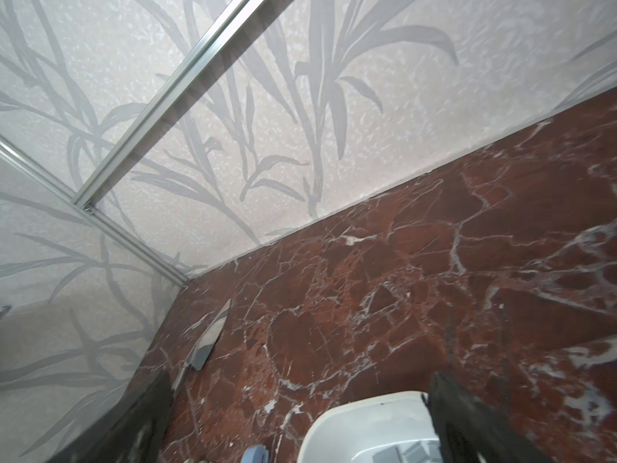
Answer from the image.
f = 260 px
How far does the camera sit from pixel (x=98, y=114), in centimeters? I'd estimate 57.5 centimeters.
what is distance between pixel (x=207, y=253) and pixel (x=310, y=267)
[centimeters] Looks like 45.7 centimeters.
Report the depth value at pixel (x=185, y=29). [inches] Looks like 17.6 inches.
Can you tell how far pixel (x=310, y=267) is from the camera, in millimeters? Somewhere near 535 millimeters.
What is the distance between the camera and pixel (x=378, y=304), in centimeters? It's 38.5 centimeters away.
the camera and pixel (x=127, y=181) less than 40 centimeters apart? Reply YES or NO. NO
